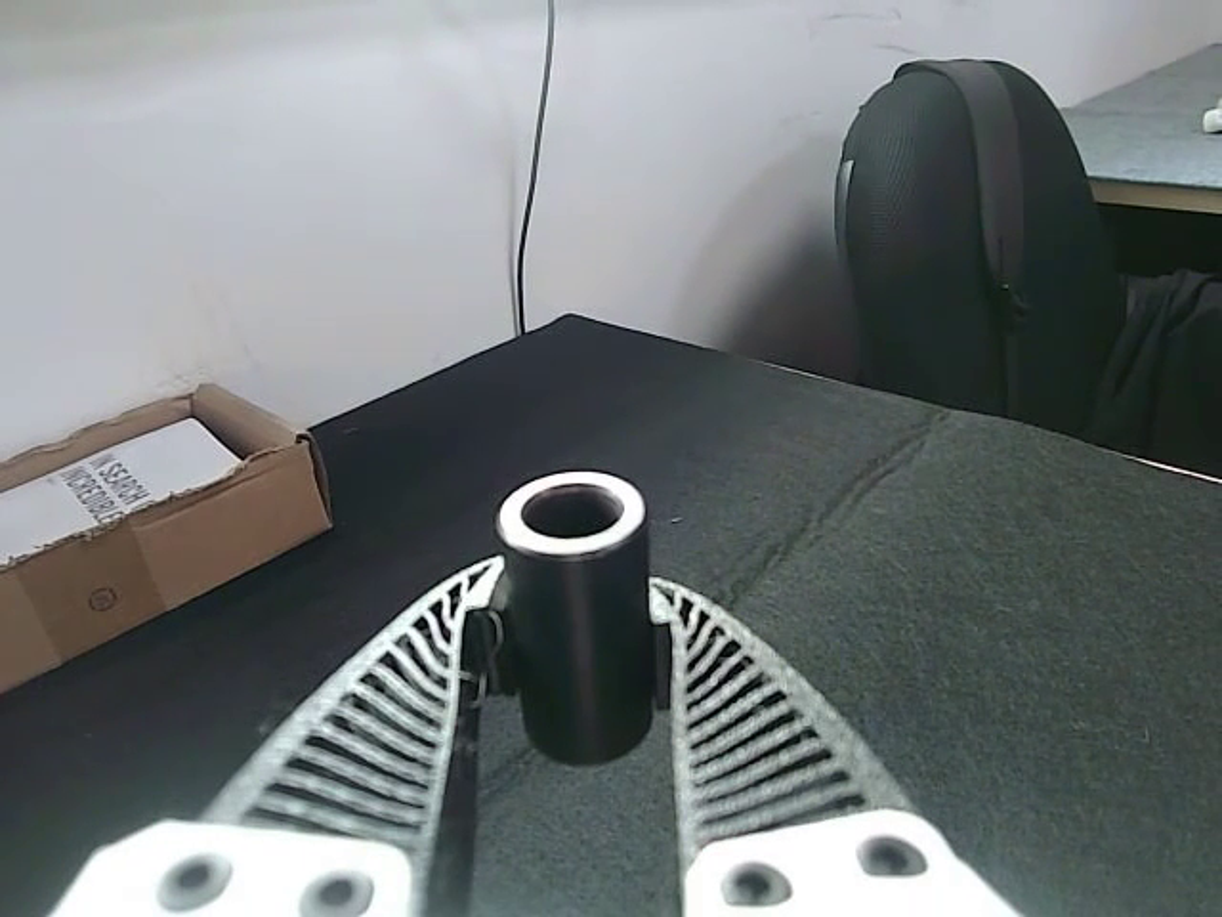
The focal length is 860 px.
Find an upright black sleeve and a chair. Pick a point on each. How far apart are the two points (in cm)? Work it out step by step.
Upright black sleeve: pixel (573, 631), depth ≈ 11.5 cm
Chair: pixel (974, 228), depth ≈ 71.1 cm
Gap in the image plane ≈ 35.8 cm
Depth gap = 71.1 − 11.5 = 59.6 cm
Total distance = √(gap in the image plane² + depth gap²) = √(35.8² + 59.6²) = 69.5 cm
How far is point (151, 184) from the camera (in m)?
0.45
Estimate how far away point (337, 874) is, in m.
0.07
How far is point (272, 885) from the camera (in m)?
0.07
